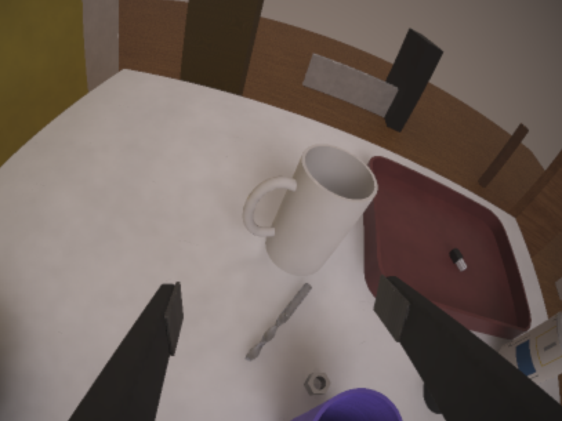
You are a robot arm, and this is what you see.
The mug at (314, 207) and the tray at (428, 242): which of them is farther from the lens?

tray

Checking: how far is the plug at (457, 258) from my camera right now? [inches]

15.2

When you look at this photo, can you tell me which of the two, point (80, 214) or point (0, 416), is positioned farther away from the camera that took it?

point (80, 214)

